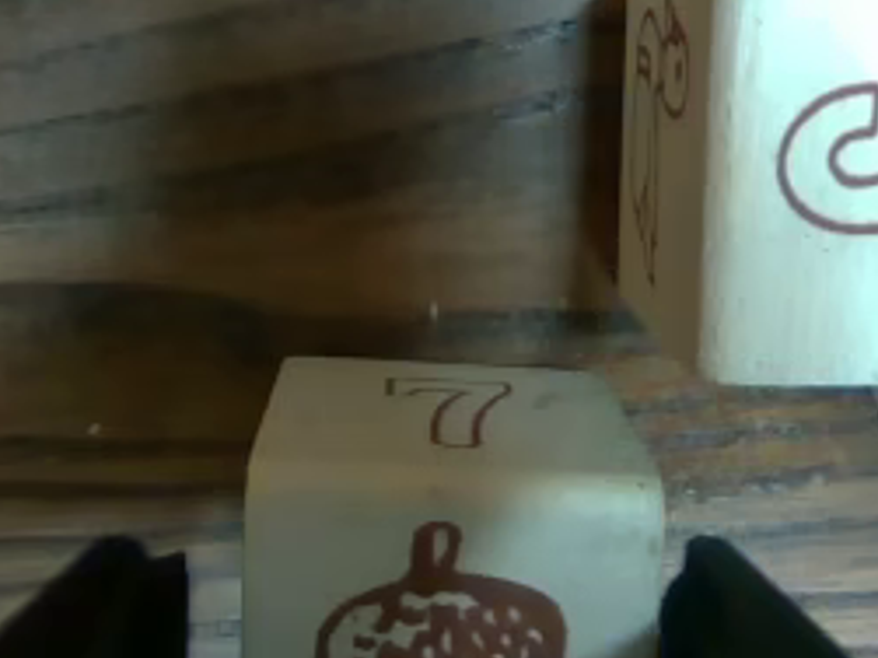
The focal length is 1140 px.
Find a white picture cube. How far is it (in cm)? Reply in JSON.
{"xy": [456, 484], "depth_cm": 8.4}
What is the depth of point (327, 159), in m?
0.107
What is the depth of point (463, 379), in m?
0.103
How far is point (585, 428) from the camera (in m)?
0.093
